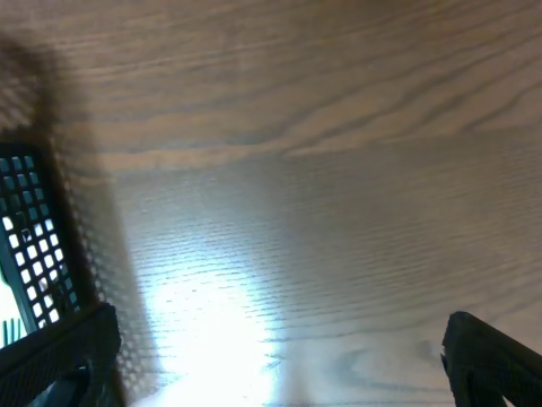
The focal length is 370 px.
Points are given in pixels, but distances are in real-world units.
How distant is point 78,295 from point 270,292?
15.9cm

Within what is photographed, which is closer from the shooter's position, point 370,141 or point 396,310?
point 370,141

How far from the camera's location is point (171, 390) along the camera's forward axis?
336 millimetres

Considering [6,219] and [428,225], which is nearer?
[6,219]

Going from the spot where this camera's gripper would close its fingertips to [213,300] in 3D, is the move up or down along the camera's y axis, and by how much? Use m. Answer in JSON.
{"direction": "down", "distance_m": 0.049}

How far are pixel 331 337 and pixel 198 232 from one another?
0.150 m

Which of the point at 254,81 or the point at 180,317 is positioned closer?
the point at 254,81

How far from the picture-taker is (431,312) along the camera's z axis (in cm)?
32.1

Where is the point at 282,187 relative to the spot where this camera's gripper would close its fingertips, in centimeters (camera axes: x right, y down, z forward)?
(0.8, -4.8, 20.6)

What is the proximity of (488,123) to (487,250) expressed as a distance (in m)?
0.107

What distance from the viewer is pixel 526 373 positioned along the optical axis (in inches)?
2.51

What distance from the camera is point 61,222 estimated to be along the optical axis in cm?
30.3

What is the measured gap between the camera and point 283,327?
0.324 metres

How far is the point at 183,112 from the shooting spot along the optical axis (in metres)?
0.290

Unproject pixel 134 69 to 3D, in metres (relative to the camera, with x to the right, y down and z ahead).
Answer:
(-0.105, -0.104, 0.284)

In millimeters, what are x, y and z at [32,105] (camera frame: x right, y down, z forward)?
(-188, -77, 289)

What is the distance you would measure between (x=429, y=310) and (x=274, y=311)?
13.7 centimetres

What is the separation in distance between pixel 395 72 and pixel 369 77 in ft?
0.068

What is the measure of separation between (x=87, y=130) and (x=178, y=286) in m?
0.148

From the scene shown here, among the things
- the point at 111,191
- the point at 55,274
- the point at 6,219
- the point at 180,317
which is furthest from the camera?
the point at 180,317

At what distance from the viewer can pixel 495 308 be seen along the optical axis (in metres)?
0.320

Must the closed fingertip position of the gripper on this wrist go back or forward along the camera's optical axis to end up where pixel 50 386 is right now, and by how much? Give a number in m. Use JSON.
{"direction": "back", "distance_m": 0.023}

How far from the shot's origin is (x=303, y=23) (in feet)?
0.909

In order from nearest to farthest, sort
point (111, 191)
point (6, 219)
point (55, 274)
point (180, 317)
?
1. point (6, 219)
2. point (55, 274)
3. point (111, 191)
4. point (180, 317)

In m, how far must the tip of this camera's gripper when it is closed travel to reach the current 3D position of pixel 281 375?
0.268

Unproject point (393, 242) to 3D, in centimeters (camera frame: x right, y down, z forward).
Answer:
(10.4, 3.3, 30.9)

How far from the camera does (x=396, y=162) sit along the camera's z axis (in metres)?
0.297
